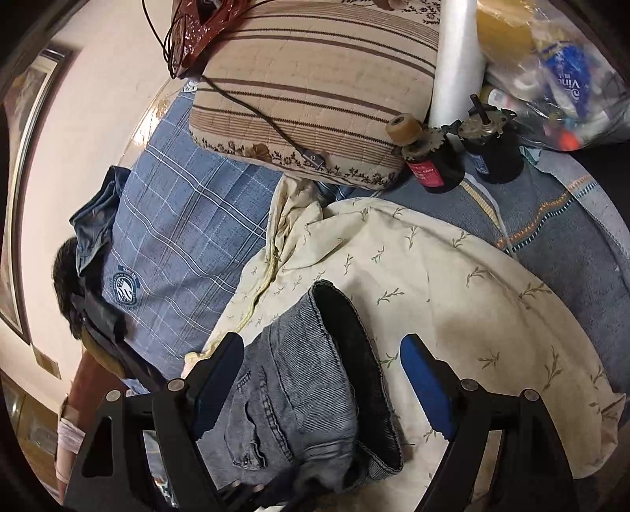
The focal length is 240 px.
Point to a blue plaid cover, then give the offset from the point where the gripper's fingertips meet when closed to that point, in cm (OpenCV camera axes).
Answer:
(177, 220), offset (-31.7, -14.5, 33.7)

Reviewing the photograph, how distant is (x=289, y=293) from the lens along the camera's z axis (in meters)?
0.353

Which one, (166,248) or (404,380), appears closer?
(404,380)

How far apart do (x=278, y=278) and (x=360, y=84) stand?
320 mm

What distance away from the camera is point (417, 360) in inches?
3.64

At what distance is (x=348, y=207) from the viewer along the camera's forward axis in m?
0.307

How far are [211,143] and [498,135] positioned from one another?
33.0 centimetres

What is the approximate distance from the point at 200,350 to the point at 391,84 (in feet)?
2.338

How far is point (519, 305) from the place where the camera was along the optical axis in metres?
0.107

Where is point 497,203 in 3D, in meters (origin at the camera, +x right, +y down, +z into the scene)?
(0.167, -0.062, 0.177)

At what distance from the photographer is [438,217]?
229 mm

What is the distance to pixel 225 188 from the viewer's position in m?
0.442

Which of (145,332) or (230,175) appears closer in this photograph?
(230,175)

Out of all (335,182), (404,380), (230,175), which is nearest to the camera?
(404,380)

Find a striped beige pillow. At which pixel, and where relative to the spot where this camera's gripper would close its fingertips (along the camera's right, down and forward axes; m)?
(315, 91), offset (-0.006, -0.237, 0.091)

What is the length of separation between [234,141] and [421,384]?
0.309m

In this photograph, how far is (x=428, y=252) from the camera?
18.1cm

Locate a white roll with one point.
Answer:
(456, 59)

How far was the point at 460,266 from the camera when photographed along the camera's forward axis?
0.151 metres

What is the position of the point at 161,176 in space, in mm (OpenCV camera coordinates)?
(-367, -217, 449)
